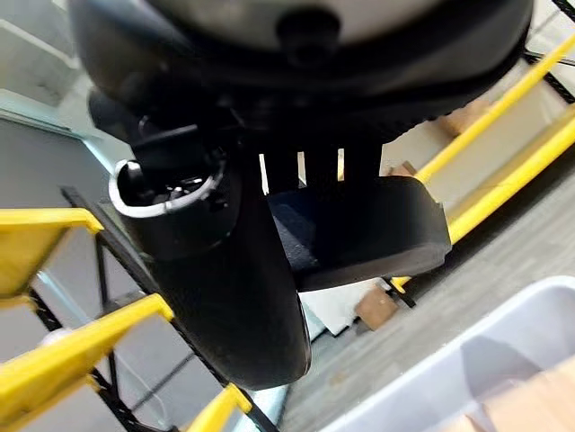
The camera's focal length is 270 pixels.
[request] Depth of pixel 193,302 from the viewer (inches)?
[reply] About 2.8 in.
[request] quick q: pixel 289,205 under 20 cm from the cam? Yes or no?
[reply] Yes.
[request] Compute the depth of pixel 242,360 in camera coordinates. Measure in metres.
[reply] About 0.082 m.
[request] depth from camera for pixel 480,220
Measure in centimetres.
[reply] About 111.6 cm.
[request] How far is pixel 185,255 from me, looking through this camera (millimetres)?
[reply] About 63 mm.
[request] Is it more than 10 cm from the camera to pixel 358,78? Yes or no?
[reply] No.
